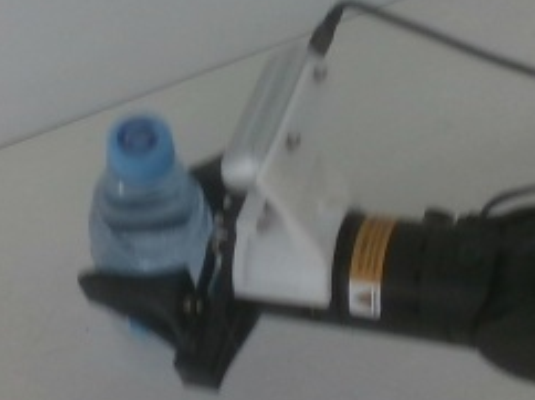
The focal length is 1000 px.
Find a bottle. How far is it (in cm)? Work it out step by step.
Location: (149, 222)
Endpoints: (146, 275), (159, 119)
Size in the image = √((159 − 146)² + (275 − 119)²) = 157 px
Real size ≈ 7.9 cm
Distance = focal length × real size / size in the image = 1000 × 7.9 / 157 = 50.3 cm
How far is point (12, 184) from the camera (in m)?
0.703
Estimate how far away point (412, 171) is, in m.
0.687
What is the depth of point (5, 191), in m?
0.699
